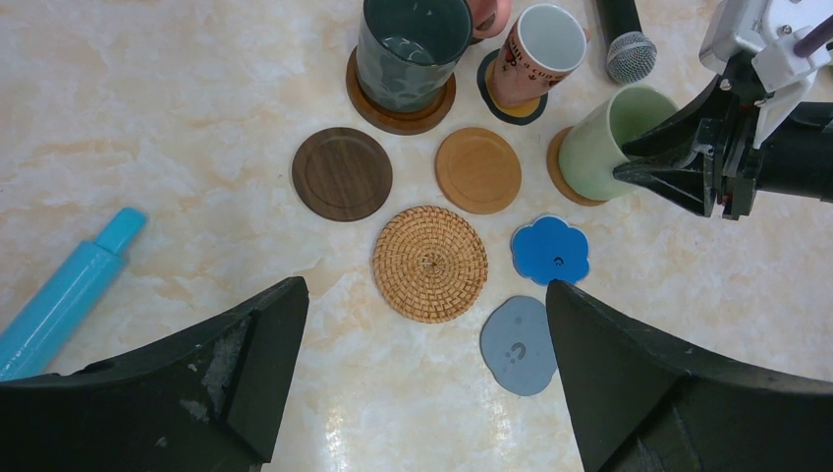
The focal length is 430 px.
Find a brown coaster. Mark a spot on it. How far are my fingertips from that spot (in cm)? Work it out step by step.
Where the fingertips would meet: at (423, 291), depth ≈ 14.9 cm
Brown coaster: at (429, 253), depth ≈ 39.0 cm
Ahead = object depth - fingertip depth = 39.0 - 14.9 = 24.1 cm
Right of the fingertips ≈ 0.6 cm
Down from the fingertips ≈ -0.4 cm
Total distance = √(ahead² + right² + down²) = √(24.1² + 0.6² + (-0.4)²) = 24.1 cm
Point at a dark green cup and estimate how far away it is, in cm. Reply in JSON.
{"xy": [415, 33], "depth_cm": 39.9}
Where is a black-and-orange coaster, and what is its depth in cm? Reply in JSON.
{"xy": [519, 115], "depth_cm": 45.1}
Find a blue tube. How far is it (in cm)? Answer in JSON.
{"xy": [38, 331], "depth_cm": 28.3}
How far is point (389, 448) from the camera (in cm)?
35.1
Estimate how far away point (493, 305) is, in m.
0.401
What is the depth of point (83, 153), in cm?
34.0
